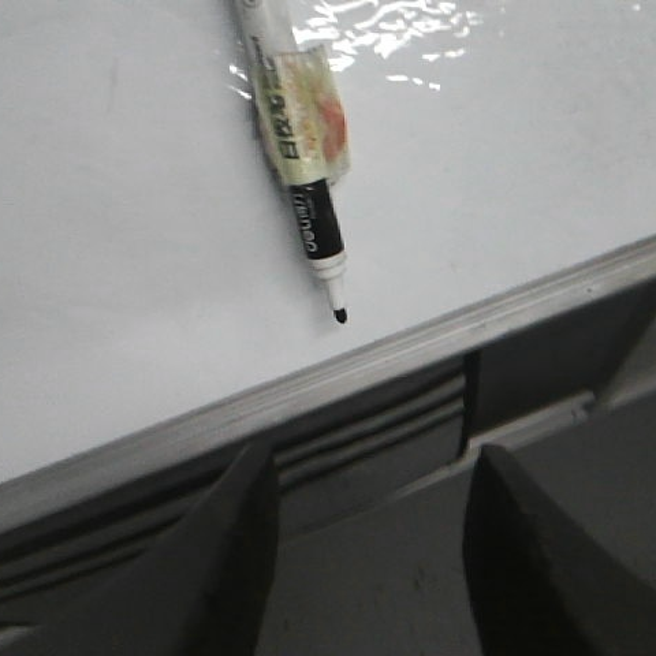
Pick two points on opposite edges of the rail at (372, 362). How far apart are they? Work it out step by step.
Actual span ≈ 1.7 cm
Endpoints: (366, 346), (380, 382)
Span in pixels = sqrt((380 - 366)^2 + (382 - 346)^2) = 39 px
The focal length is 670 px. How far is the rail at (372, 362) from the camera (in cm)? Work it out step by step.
Distance from the camera = focal length * actual span / span in pixels = 670 * 1.7 / 39 = 29.2 cm
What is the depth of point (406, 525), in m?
1.053
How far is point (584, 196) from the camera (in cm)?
28.6
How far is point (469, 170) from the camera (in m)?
0.267
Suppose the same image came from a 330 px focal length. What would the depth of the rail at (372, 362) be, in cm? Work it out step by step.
Distance from the camera = focal length * actual span / span in pixels = 330 * 1.7 / 39 = 14.4 cm
